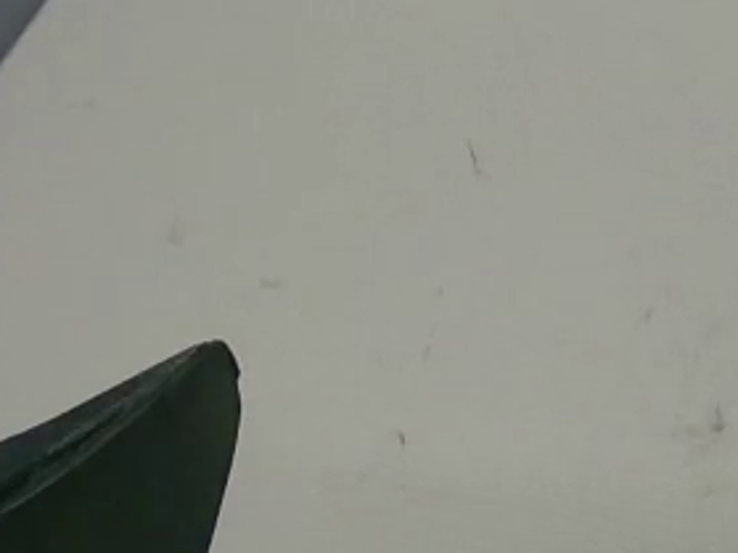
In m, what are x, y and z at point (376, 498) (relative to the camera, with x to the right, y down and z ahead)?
(0.003, 0.063, 0.302)

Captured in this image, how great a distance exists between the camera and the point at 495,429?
0.311 metres

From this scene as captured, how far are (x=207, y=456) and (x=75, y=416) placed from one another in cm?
2.7

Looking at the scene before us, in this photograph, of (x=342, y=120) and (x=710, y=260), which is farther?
(x=342, y=120)

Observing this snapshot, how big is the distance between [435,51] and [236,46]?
80 millimetres

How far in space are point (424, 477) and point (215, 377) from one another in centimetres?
16.8

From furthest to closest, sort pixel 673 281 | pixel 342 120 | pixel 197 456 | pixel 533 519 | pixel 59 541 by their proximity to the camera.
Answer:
pixel 342 120, pixel 673 281, pixel 533 519, pixel 197 456, pixel 59 541

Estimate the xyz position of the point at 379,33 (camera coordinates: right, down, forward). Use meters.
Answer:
(0.005, -0.100, 0.429)

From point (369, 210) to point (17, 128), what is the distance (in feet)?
0.466

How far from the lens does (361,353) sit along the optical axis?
0.333 meters

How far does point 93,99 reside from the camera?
0.420m

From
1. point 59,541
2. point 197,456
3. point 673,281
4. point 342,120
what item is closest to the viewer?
point 59,541

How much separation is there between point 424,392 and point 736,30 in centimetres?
21.2

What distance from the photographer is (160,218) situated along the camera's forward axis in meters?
0.378

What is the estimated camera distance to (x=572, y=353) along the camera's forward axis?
1.057ft

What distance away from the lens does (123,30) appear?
1.461 ft

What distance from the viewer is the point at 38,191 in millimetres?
393

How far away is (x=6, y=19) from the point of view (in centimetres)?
48.9

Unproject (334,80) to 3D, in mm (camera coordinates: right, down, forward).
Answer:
(-13, -77, 414)

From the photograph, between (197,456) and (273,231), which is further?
(273,231)

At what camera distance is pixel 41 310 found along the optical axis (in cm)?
35.8

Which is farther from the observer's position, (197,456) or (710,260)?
(710,260)

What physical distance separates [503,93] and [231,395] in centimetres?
27.0
